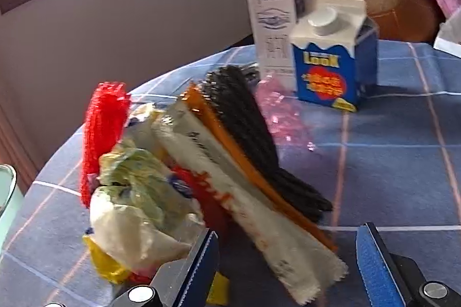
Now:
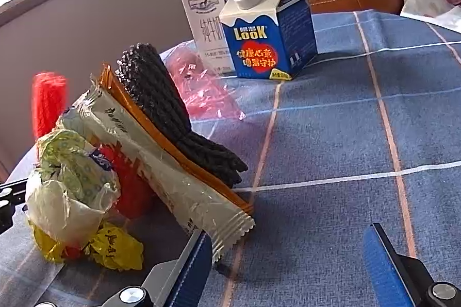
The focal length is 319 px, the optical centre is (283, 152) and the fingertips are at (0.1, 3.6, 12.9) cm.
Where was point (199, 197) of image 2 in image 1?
[296, 240]
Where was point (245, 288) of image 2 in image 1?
out of view
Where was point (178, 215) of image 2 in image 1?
[270, 255]
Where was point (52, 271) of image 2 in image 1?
[108, 291]
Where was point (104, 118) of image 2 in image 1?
[187, 142]
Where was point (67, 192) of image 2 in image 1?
[148, 221]
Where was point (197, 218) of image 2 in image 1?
[294, 261]
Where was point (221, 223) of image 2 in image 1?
[318, 267]
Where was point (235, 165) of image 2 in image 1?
[325, 207]
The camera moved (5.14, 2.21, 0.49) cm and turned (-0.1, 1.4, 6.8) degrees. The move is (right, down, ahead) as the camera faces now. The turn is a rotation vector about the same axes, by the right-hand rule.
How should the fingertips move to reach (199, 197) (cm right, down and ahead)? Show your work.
In image 1: (296, 240)
Lens distortion: small
Corrected for the turn = (296, 240) rotated by (0.1, -1.4, -6.8) degrees = (298, 238)
Shift in x = 298 − 199 = 99 px
Pixels from centre = 298 − 283 = 15 px
Depth = (focal length × move right − pixels from centre × move ahead) / shift = (319 × 5.14 − 15 × 0.49) / 99 = (1639.66 − 7.35) / 99 = 1632.31 / 99 = 16.5 cm
Right of the camera ≈ -4.5 cm
Down from the camera ≈ 2.4 cm
Offset = (right, down, depth) − fingertips = (-4.5, 2.4, 16.5) − (0.1, 3.6, 12.9) = (-4.6, -1.2, 3.6) cm
Would the fingertips close on that exact spot? no
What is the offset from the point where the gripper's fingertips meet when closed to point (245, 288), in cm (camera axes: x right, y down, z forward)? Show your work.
In image 1: out of view, so can't triangulate
Depth ≈ 14.2 cm
Right of the camera ≈ -1.8 cm
Down from the camera ≈ 6.5 cm
Offset = (right, down, depth) − fingertips = (-1.8, 6.5, 14.2) − (0.1, 3.6, 12.9) = (-1.9, 2.9, 1.3) cm
Would the fingertips close on that exact spot? no
